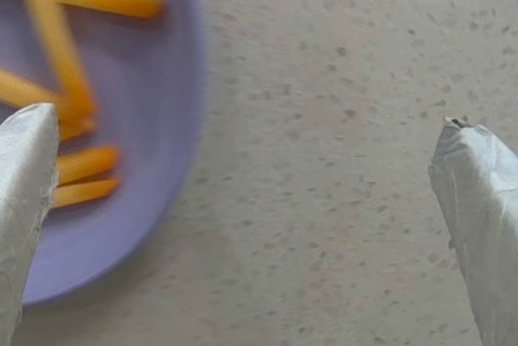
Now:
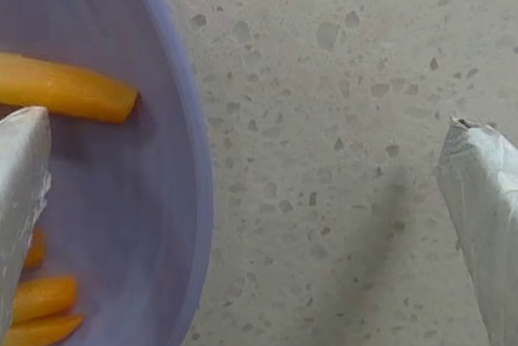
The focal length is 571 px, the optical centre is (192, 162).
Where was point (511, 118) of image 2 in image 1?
[426, 29]
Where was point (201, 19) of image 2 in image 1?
out of view
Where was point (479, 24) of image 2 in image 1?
out of view
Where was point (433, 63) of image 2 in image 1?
out of view
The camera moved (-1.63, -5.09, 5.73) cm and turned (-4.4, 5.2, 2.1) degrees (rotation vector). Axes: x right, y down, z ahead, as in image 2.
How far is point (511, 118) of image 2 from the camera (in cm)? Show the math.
Same point in image 1: (426, 29)
Lens distortion: small
Corrected for the turn = (426, 29) rotated by (4.4, -5.2, -2.1) degrees = (366, -21)
Shift in x = 366 − 511 = -145 px
Pixels from centre = 366 − 192 = 174 px
Depth = (focal length × move right − pixels from centre × move ahead) ÷ shift = (571 × (-1.63) − 174 × 5.73) ÷ (-145) = (-930.73 − 997.02) ÷ (-145) = -1927.75 ÷ (-145) = 13.3 cm
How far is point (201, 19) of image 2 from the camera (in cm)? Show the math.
Same point in image 1: out of view, so can't triangulate
Depth by eye ≈ 12.2 cm
